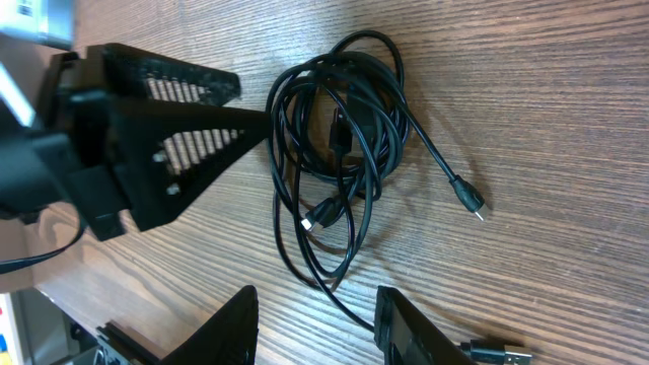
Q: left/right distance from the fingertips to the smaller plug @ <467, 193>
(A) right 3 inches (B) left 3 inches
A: (A)
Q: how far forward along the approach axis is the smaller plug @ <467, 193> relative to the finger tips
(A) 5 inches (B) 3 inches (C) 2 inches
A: (B)
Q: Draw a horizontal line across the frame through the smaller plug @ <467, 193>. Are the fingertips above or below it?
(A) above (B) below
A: (B)
